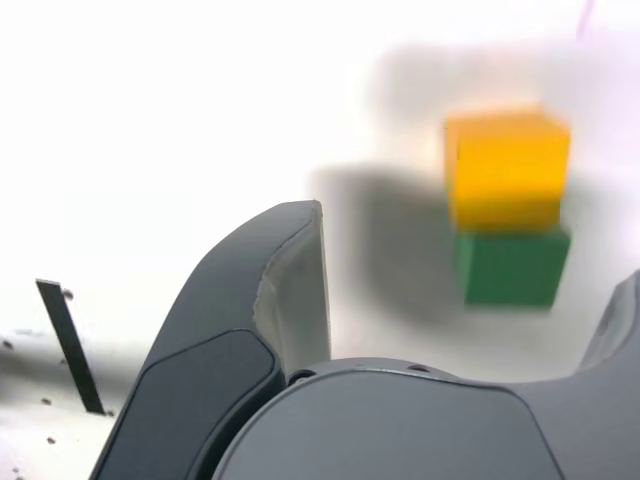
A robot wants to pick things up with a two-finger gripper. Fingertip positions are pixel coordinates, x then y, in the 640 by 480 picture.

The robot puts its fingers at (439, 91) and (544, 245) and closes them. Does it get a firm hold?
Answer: No

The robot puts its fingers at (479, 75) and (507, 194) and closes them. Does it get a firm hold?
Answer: No

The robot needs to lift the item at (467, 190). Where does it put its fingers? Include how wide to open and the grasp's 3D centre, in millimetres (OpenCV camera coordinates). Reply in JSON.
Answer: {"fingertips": [[422, 207], [576, 199]], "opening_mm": 66, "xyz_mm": [83, -17, 178]}

